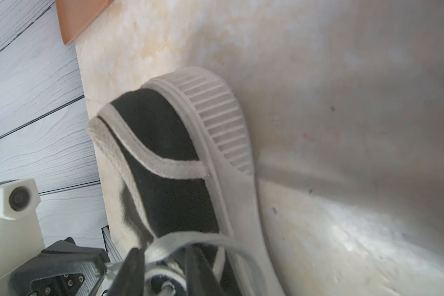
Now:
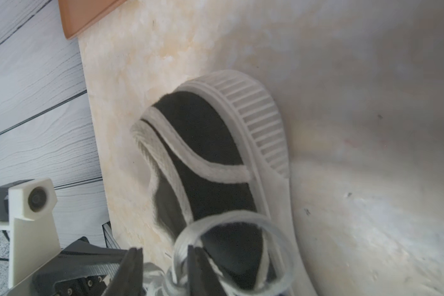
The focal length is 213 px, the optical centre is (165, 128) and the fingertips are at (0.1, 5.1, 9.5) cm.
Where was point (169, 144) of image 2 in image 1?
[121, 140]
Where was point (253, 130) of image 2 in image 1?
[209, 126]
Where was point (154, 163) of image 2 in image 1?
[110, 159]
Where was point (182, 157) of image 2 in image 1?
[133, 153]
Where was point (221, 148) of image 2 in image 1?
[175, 143]
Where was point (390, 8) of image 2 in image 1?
out of view
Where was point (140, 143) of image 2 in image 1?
[94, 139]
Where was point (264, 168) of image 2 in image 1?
[222, 164]
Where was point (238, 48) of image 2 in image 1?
[206, 45]
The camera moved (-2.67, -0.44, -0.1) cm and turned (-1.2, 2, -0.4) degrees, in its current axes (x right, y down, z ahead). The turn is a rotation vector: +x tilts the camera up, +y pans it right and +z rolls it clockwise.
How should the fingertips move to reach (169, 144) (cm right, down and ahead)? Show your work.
In image 1: (121, 140)
Lens distortion: small
Without the rotation = (121, 140) rotated by (1.2, -2, 0.4) degrees = (113, 135)
Shift in x = 113 - 169 = -56 px
Pixels from centre = 113 - 165 = -52 px
Depth = (focal length * move right - pixels from centre * move ahead) / shift = (213 * (-2.67) - (-52) * (-0.1)) / (-56) = (-568.71 - 5.2) / (-56) = -573.91 / (-56) = 10.2 cm
Right of the camera = (x - centre x) * depth / focal length = (169 - 165) * 10.2 / 213 = 0.2 cm
Down from the camera = (y - centre y) * depth / focal length = (144 - 128) * 10.2 / 213 = 0.8 cm
Offset = (right, down, depth) - fingertips = (0.2, 0.8, 10.2) - (0.1, 5.1, 9.5) = (0.1, -4.3, 0.7) cm
Is that point where the fingertips would close? no
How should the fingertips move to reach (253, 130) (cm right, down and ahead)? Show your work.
In image 1: (209, 126)
Lens distortion: small
Without the rotation = (209, 126) rotated by (1.2, -2, 0.4) degrees = (201, 122)
Shift in x = 201 - 253 = -52 px
Pixels from centre = 201 - 165 = 36 px
Depth = (focal length * move right - pixels from centre * move ahead) / shift = (213 * (-2.67) - 36 * (-0.1)) / (-52) = (-568.71 - (-3.6)) / (-52) = -565.11 / (-52) = 10.9 cm
Right of the camera = (x - centre x) * depth / focal length = (253 - 165) * 10.9 / 213 = 4.5 cm
Down from the camera = (y - centre y) * depth / focal length = (130 - 128) * 10.9 / 213 = 0.1 cm
Offset = (right, down, depth) - fingertips = (4.5, 0.1, 10.9) - (0.1, 5.1, 9.5) = (4.4, -5.0, 1.4) cm
Is that point where the fingertips would close? no
